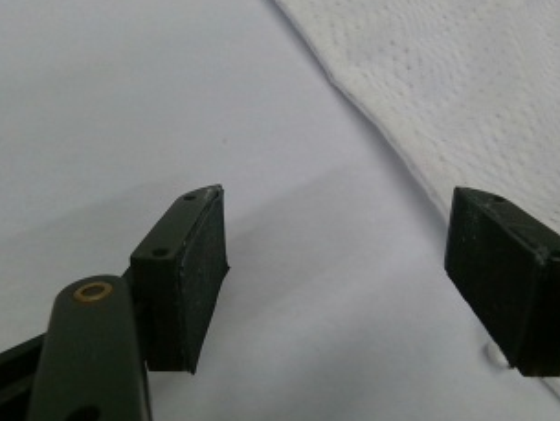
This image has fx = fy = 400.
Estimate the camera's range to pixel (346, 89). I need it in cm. Depth: 16.6 centimeters.
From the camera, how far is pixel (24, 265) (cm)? Close to 12.1 centimeters.
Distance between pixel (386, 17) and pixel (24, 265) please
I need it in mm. Roughly 180 millimeters in a straight line.
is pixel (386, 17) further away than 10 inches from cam no
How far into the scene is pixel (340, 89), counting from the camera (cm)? Around 16.6 centimeters.
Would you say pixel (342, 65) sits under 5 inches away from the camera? no
